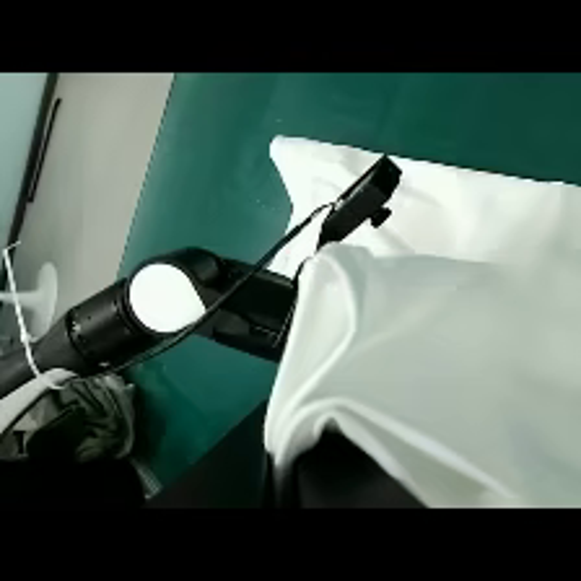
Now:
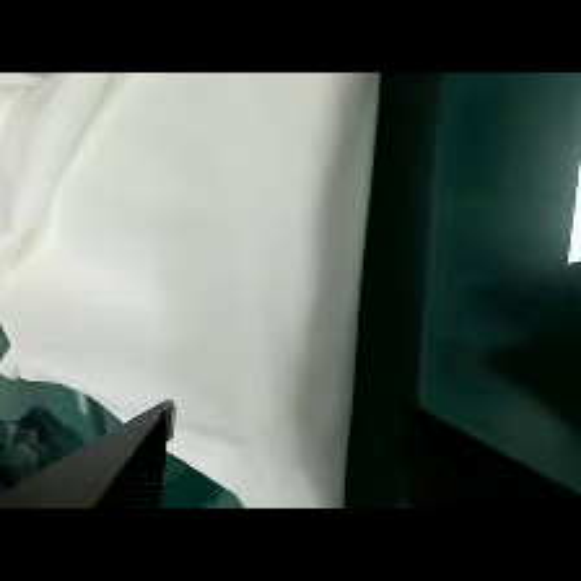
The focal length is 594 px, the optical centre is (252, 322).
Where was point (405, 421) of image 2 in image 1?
on the gripper
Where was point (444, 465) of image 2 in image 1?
on the gripper
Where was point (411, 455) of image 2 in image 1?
on the gripper
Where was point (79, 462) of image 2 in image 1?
on the gripper
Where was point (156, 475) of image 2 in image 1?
on the gripper
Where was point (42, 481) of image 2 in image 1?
on the gripper
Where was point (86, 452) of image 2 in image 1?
on the gripper
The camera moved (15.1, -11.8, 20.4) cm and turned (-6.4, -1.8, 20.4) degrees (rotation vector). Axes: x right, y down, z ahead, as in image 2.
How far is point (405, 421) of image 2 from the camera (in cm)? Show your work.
In image 1: it moves with the camera, so can't triangulate
Estimated depth ≈ 15.4 cm
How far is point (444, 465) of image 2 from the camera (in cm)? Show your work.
In image 1: it moves with the camera, so can't triangulate
Estimated depth ≈ 12.9 cm
